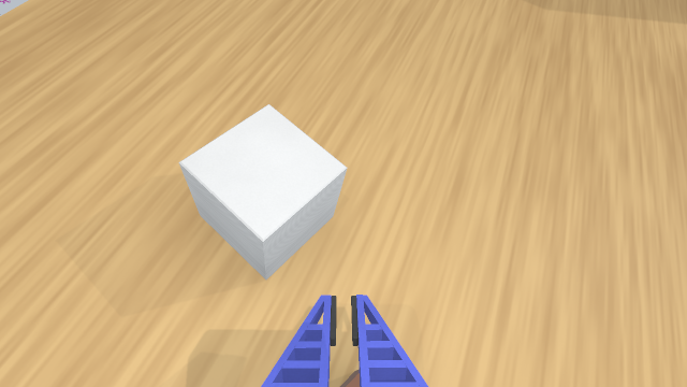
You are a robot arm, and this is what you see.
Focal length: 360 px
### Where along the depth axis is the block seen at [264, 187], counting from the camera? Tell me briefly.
Close to 15.0 centimeters.

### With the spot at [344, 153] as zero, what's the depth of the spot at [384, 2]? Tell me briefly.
The spot at [384, 2] sits 9.1 centimeters further back.

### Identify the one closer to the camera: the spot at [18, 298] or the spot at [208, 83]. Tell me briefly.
That's the spot at [18, 298].

